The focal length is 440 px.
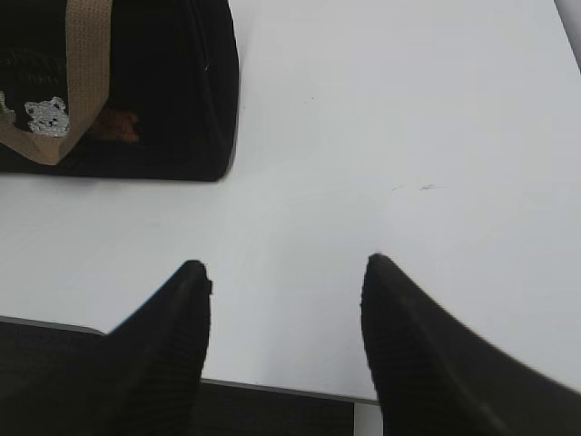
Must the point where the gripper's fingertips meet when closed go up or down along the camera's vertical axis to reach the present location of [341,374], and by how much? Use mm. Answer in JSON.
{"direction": "down", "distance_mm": 94}

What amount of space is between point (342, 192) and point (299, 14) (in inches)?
9.45

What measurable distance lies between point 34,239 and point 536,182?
42.3cm

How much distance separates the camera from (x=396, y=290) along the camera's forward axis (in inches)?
3.85

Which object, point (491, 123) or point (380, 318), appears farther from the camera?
point (491, 123)

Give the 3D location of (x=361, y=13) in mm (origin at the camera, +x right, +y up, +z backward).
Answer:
(79, 214, -509)

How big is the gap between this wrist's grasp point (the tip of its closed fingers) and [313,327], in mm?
216

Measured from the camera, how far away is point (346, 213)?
37.5 centimetres

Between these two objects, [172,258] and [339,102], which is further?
[339,102]

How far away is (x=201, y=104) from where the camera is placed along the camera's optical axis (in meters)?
0.320

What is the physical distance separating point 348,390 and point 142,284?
0.169m

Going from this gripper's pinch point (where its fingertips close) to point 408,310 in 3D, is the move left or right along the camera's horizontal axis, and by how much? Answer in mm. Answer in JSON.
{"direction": "right", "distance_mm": 24}

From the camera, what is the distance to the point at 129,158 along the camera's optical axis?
0.366m

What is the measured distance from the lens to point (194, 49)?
0.944 ft

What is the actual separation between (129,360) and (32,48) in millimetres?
299

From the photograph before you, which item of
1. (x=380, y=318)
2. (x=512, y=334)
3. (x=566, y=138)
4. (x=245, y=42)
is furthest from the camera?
(x=245, y=42)

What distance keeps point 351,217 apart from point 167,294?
28.7 centimetres

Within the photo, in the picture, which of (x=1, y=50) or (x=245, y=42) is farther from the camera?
(x=245, y=42)

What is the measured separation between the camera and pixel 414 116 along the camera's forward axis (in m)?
0.431

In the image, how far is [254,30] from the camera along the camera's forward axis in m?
0.491

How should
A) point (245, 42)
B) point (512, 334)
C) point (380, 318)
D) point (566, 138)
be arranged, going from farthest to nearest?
point (245, 42) > point (566, 138) > point (512, 334) > point (380, 318)

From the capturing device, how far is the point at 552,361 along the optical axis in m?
0.316

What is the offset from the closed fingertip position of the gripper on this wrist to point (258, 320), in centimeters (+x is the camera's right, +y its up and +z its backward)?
(-2.4, -6.2, -20.7)

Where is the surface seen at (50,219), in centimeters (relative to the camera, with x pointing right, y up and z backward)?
(-19.8, -1.5, -36.8)

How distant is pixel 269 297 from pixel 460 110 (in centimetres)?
26.2

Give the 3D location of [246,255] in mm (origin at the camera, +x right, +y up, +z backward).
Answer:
(-37, -43, -354)

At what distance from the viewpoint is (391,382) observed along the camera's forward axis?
96 mm
